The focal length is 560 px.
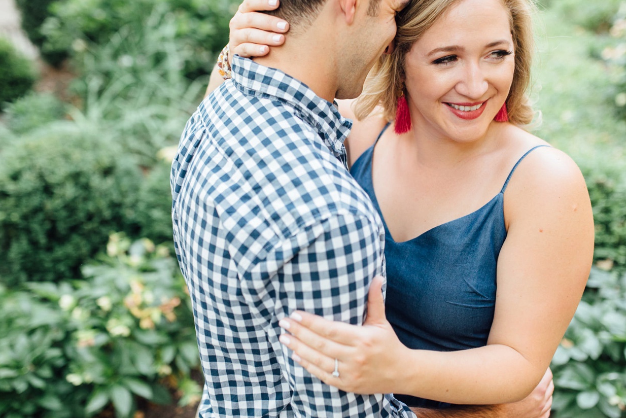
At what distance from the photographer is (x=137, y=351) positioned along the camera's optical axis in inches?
124

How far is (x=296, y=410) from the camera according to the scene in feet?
4.56

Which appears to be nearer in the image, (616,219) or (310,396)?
(310,396)

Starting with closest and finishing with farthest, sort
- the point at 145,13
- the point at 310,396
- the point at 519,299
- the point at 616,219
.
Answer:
the point at 310,396 < the point at 519,299 < the point at 616,219 < the point at 145,13

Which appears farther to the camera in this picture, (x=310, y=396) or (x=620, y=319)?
(x=620, y=319)

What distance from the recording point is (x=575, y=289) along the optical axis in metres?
1.63

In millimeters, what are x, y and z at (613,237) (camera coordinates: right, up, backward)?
(1912, -179, -3501)

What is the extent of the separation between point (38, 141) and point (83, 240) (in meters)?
0.88

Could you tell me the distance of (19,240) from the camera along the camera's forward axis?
4.01 m

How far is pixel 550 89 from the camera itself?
23.4 ft

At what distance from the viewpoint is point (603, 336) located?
2977 mm

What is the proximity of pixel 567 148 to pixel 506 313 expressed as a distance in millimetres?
3173

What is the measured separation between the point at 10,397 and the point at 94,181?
1.64 metres

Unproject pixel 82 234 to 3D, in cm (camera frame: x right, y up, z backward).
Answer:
(-169, -19, -412)

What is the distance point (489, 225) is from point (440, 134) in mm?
418

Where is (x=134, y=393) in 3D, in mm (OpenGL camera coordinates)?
(-1073, -1110, -3399)

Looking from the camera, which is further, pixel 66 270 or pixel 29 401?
pixel 66 270

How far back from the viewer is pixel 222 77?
79.1 inches

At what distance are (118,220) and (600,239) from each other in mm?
3410

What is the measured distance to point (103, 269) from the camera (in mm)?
3524

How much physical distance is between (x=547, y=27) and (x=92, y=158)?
8.45m

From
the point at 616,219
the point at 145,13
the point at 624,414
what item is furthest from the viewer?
the point at 145,13

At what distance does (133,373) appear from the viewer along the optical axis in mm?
3121
